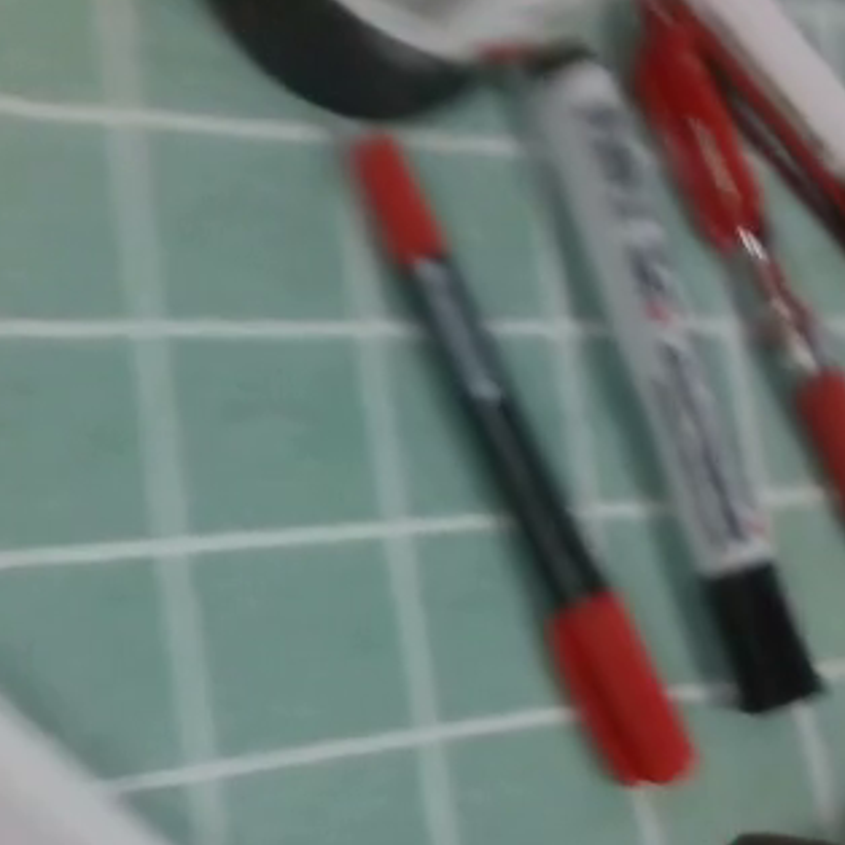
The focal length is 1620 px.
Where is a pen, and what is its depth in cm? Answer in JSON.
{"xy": [633, 725], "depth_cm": 30.4}
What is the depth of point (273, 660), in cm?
28.6
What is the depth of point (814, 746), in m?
0.335
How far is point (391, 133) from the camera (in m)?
0.318
